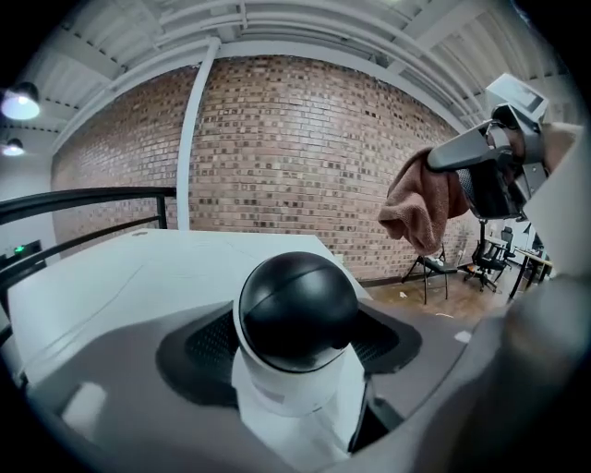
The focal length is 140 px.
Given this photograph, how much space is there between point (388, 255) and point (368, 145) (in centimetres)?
115.0

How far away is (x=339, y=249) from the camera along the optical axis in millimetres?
1283

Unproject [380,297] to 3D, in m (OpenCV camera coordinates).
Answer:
(0.910, 0.696, 1.258)

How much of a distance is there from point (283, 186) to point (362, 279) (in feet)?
4.138

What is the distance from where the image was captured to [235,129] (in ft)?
3.088

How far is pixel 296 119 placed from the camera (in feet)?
3.188

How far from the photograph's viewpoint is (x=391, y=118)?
1010mm

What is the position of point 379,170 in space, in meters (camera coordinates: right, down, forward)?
(0.805, -0.584, 1.137)

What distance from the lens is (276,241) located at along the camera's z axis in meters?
0.455

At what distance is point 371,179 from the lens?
1151 millimetres

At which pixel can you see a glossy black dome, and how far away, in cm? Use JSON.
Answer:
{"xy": [297, 309], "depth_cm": 7.6}

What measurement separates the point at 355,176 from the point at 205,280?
1.291 metres

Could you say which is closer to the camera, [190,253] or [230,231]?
[190,253]

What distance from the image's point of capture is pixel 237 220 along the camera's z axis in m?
1.126

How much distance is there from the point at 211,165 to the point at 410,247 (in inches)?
87.74

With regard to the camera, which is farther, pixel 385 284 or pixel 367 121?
pixel 385 284

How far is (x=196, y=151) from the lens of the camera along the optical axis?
0.941 m

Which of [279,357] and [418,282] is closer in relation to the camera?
[279,357]
